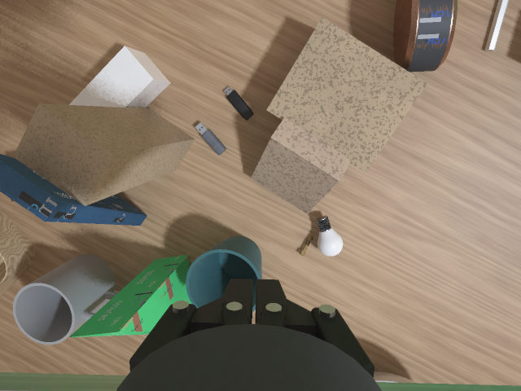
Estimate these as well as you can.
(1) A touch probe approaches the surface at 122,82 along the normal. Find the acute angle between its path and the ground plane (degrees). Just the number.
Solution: 90
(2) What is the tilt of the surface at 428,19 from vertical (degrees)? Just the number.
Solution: 81
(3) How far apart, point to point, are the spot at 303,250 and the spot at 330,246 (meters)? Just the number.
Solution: 0.04
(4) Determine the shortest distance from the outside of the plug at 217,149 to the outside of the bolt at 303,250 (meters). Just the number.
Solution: 0.13
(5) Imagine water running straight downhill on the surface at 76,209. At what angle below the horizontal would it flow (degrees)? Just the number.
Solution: 90
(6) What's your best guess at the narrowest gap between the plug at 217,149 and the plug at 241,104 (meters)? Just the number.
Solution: 0.04
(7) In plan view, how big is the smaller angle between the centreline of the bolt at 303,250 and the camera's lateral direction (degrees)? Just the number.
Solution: 61
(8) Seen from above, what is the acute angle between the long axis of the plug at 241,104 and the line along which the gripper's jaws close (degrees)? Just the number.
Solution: 48
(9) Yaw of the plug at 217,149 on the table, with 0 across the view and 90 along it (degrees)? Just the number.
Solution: 48
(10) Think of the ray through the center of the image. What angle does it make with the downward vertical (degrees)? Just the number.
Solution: 14
